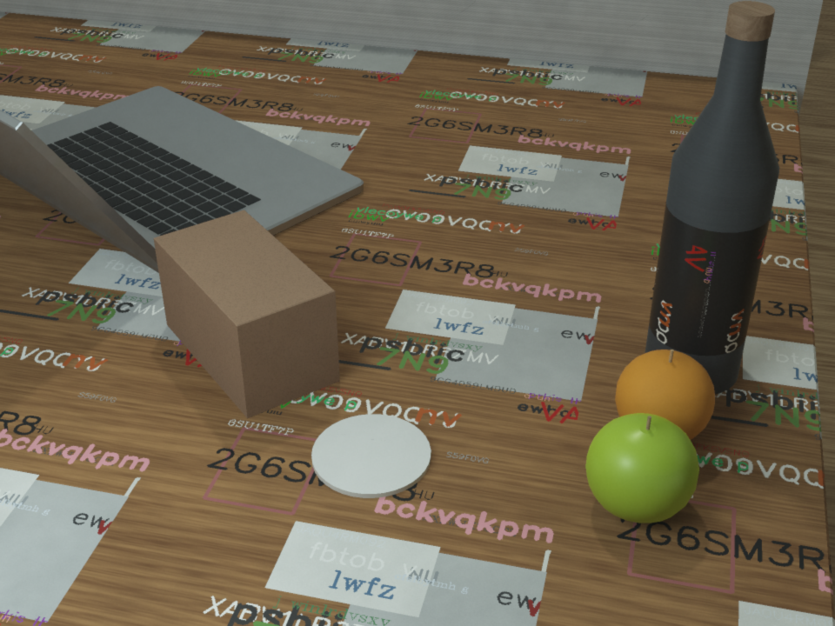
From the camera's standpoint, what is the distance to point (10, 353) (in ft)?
3.101

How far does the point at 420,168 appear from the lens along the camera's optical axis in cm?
121.8

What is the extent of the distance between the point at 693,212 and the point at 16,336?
1.860ft

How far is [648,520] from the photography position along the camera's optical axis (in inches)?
29.88

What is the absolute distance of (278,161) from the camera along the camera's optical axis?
1.205 m

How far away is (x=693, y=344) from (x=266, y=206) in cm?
46.1

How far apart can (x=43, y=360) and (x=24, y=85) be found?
589mm

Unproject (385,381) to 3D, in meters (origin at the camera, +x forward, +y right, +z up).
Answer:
(0.914, -0.026, -0.055)

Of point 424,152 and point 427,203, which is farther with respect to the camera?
point 424,152

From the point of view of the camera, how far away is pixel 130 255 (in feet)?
3.506

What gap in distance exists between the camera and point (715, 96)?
0.790 metres

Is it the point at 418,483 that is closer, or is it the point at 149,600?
the point at 149,600

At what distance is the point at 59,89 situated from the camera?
139.1 centimetres

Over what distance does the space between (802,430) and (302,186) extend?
551mm

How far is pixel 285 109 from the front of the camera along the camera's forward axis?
52.75 inches

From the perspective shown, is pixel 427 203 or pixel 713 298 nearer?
pixel 713 298

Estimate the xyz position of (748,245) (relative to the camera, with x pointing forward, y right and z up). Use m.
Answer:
(0.822, 0.240, 0.049)
